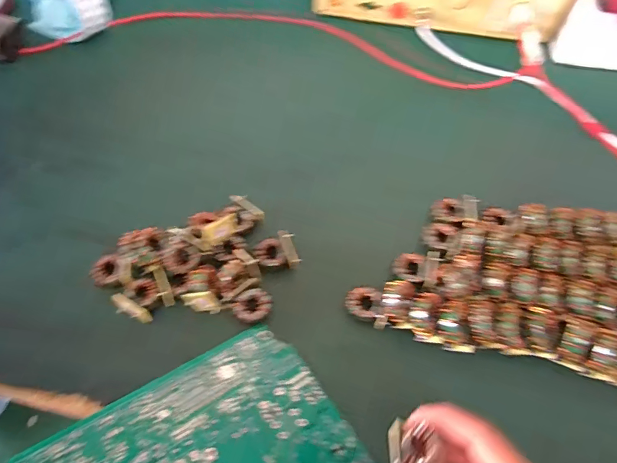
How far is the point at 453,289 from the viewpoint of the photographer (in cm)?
39.0

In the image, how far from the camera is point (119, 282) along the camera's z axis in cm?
39.9

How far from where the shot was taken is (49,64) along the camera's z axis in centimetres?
56.8

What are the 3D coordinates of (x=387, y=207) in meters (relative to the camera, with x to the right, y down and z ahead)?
(0.144, -0.044, 0.807)

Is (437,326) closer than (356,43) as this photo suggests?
Yes

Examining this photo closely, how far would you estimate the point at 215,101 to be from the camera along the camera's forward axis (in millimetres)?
661

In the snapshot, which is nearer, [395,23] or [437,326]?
[437,326]

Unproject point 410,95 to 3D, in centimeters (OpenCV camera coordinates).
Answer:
(16.8, -22.7, 73.9)

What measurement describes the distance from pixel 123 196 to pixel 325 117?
36.3 centimetres

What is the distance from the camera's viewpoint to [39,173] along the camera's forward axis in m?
0.484

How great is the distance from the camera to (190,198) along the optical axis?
0.669 metres

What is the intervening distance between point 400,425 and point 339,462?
0.067 meters

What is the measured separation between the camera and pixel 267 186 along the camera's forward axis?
0.755 metres

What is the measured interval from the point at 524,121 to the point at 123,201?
61.8 centimetres

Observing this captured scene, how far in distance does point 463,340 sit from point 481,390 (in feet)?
0.265

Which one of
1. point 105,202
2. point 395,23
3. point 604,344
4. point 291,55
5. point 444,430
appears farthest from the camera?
point 291,55

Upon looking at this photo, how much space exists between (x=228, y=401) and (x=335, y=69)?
565 mm

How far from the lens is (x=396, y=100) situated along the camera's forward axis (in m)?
0.744

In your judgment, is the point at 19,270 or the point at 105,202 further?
the point at 105,202

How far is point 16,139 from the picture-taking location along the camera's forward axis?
488mm

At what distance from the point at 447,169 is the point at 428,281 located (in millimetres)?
412

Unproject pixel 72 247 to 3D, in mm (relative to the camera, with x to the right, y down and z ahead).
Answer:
(-289, 19, 506)

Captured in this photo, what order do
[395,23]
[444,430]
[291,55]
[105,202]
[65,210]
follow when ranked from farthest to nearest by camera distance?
[291,55]
[395,23]
[105,202]
[65,210]
[444,430]
